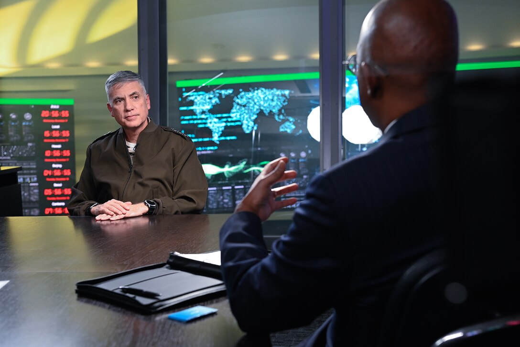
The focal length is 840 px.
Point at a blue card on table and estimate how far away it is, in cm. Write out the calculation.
Pixel: (192, 313)
Edge pixels: (168, 318), (217, 309)
Size in the image = √((217 - 168)² + (318 - 309)²) = 50 px
Real size ≈ 11.5 cm
Depth = focal length · real size / size in the image = 840 · 11.5 / 50 = 193.2 cm
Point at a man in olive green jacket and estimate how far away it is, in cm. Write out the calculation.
Pixel: (138, 162)
Edge pixels: (118, 72), (148, 213)
Size in the image = √((148 - 118)² + (213 - 72)²) = 144 px
Real size ≈ 60.4 cm
Depth = focal length · real size / size in the image = 840 · 60.4 / 144 = 352.3 cm
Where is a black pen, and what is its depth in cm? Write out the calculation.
Pixel: (139, 292)
Edge pixels: (119, 288), (161, 295)
Size in the image = √((161 - 119)² + (295 - 288)²) = 43 px
Real size ≈ 10.3 cm
Depth = focal length · real size / size in the image = 840 · 10.3 / 43 = 201.2 cm
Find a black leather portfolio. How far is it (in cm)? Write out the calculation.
Pixel: (158, 285)
Edge pixels: (77, 292), (222, 278)
Size in the image = √((222 - 77)² + (292 - 278)²) = 146 px
Real size ≈ 36.2 cm
Depth = focal length · real size / size in the image = 840 · 36.2 / 146 = 208.3 cm
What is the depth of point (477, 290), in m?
1.39
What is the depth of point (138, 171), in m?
3.46
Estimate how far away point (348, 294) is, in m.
1.76
